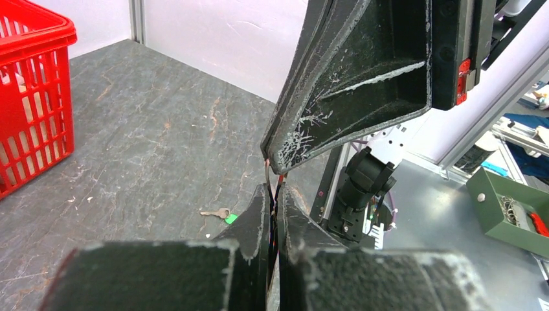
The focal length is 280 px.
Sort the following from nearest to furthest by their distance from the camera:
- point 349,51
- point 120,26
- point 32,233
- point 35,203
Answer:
point 349,51 → point 32,233 → point 35,203 → point 120,26

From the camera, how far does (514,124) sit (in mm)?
1133

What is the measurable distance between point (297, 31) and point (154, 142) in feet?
1.497

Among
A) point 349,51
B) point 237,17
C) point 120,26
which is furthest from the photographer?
point 120,26

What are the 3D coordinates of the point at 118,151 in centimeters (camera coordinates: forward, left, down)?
(54.2, 31.3, -0.8)

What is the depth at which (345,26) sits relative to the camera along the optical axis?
0.352 ft

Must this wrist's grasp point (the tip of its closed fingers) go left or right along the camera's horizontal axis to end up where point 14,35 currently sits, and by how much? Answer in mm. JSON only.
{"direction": "left", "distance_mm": 300}

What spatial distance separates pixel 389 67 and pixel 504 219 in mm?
692

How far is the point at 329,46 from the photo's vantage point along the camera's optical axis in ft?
0.365

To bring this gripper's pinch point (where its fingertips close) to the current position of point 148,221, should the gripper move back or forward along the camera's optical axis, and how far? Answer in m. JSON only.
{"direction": "forward", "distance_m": 0.310}

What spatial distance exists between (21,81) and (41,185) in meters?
0.181

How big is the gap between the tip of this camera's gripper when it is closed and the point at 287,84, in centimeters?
5.6

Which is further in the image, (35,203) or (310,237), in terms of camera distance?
(35,203)

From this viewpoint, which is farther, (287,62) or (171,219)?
(287,62)

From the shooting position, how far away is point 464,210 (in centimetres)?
70.5

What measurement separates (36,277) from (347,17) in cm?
47.8

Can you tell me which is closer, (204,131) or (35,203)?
(35,203)

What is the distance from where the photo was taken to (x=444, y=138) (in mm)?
770

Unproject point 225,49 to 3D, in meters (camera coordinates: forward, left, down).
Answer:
(0.828, 0.158, -0.316)

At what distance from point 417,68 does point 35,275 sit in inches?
19.34

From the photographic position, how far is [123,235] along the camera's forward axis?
16.99 inches

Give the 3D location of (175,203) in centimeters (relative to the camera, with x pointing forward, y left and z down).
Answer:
(49.6, 18.5, 8.5)

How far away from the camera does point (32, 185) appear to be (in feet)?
1.468

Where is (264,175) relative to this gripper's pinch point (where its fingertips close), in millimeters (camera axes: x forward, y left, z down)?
(454, 29, 23)

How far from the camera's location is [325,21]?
11.6 cm

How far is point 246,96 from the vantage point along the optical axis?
31.59 inches

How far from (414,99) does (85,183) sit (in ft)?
1.736
